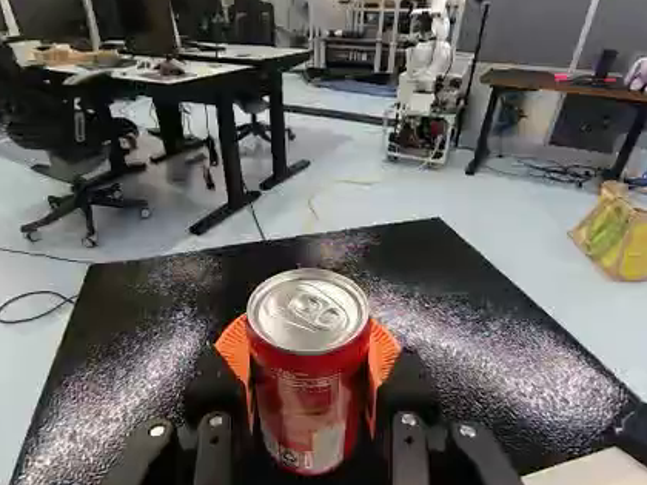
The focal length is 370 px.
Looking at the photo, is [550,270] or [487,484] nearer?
[487,484]

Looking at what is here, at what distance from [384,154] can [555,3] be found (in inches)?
59.68

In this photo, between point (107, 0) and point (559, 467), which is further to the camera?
point (107, 0)

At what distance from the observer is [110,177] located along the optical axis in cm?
256.1

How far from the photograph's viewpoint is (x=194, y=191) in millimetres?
2514

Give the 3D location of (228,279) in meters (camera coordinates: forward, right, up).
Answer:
(0.416, -0.109, -0.043)

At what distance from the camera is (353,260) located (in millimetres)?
449

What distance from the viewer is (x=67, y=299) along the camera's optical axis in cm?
152.8

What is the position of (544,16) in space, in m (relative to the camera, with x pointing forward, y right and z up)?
(2.775, 1.565, 1.599)

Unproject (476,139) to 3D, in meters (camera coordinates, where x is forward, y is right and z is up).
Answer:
(3.215, 1.280, 0.853)

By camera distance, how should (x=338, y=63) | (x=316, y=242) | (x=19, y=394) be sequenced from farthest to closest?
(x=338, y=63)
(x=19, y=394)
(x=316, y=242)

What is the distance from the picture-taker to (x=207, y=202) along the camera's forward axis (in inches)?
93.49

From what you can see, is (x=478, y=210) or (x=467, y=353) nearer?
(x=467, y=353)

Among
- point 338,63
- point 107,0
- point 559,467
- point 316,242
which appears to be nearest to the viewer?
point 559,467

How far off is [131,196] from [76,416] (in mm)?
2469

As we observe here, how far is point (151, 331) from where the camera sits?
349mm

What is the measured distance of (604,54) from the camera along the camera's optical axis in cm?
261.7

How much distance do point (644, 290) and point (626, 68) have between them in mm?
1828

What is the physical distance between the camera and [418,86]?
9.317ft

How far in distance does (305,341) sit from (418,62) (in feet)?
9.620

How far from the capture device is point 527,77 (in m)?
2.664

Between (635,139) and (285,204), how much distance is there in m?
2.308

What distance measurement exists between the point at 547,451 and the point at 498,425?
0.034 meters
